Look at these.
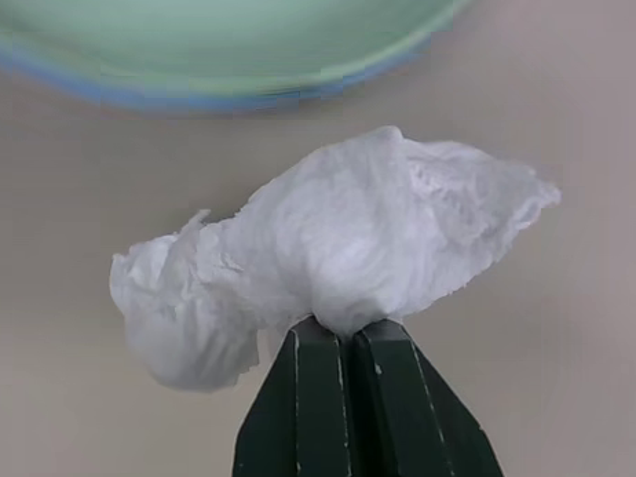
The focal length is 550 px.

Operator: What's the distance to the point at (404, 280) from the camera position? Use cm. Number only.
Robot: 9.1
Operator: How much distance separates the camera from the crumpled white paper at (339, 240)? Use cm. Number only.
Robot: 8.8
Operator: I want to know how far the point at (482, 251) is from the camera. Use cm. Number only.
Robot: 10.4
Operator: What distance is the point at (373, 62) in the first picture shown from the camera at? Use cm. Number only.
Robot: 13.8
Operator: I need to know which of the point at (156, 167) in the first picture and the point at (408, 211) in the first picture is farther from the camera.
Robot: point at (156, 167) in the first picture
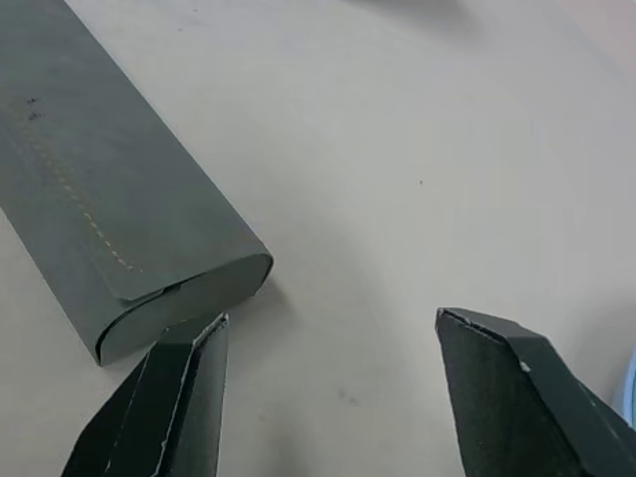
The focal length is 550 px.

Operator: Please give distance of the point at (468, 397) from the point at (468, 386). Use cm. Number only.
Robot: 0.2
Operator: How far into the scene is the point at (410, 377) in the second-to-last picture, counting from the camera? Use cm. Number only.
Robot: 7.3
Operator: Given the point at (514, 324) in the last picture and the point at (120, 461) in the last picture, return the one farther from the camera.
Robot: point at (514, 324) in the last picture
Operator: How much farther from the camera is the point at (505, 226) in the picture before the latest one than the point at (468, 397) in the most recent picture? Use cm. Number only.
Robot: 2.0
